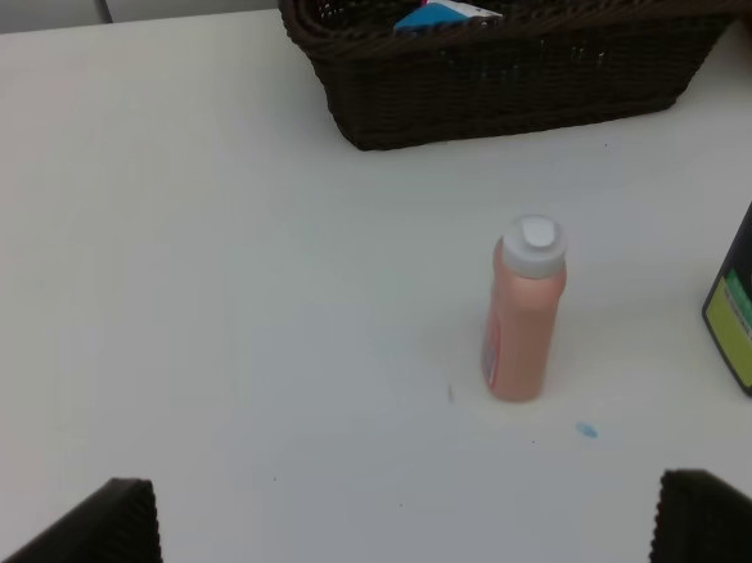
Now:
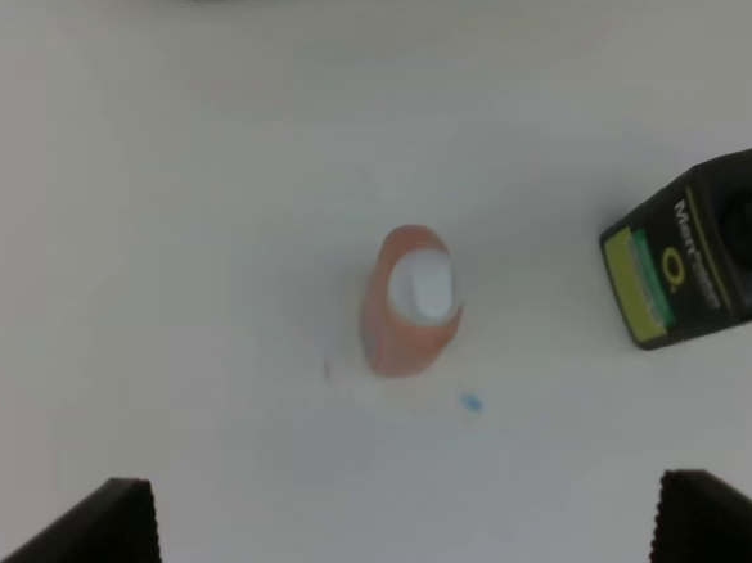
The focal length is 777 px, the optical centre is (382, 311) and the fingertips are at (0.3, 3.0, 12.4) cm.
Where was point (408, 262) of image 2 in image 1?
[519, 222]
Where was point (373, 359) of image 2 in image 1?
[492, 376]
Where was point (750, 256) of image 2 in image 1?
out of view
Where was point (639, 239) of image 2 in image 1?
[731, 280]
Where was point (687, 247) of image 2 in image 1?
out of view
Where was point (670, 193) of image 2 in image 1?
[747, 217]
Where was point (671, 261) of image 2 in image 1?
out of view
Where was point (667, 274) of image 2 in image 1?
out of view
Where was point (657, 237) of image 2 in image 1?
[744, 266]
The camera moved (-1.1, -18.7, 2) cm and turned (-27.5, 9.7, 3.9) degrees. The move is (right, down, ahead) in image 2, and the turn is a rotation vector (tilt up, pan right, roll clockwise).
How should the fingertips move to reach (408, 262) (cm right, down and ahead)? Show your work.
Match in image 1: (519, 222)
Lens distortion: small
Without the rotation = (519, 222) rotated by (27.5, -9.7, -3.9) degrees = (375, -216)
Shift in y = -216 - 262 = -478 px
Pixels from centre = -216 - 311 = -527 px
Depth = (focal length * move down - pixels from centre * move ahead) / shift = (777 * (-18.7) - (-527) * 2) / (-478) = (-14529.9 - (-1054)) / (-478) = -13475.9 / (-478) = 28.2 cm
Right of the camera = (x - centre x) * depth / focal length = (408 - 382) * 28.2 / 777 = 0.9 cm
Down from the camera = (y - centre y) * depth / focal length = (262 - 311) * 28.2 / 777 = -1.8 cm
Offset = (right, down, depth) - fingertips = (0.9, -1.8, 28.2) - (0.3, 3.0, 12.4) = (0.6, -4.8, 15.8) cm
Between the fingers? no
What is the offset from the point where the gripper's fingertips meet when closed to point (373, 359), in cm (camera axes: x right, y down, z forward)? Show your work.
Match in image 1: (492, 376)
Lens distortion: small
Without the rotation = (492, 376) rotated by (27.5, -9.7, -3.9) degrees = (352, -17)
Shift in y = -17 - 359 = -376 px
Pixels from centre = -17 - 311 = -328 px
Depth = (focal length * move down - pixels from centre * move ahead) / shift = (777 * (-18.7) - (-328) * 2) / (-376) = (-14529.9 - (-656)) / (-376) = -13873.9 / (-376) = 36.9 cm
Right of the camera = (x - centre x) * depth / focal length = (373 - 382) * 36.9 / 777 = -0.4 cm
Down from the camera = (y - centre y) * depth / focal length = (359 - 311) * 36.9 / 777 = 2.3 cm
Offset = (right, down, depth) - fingertips = (-0.4, 2.3, 36.9) - (0.3, 3.0, 12.4) = (-0.7, -0.7, 24.5) cm
Between the fingers? no
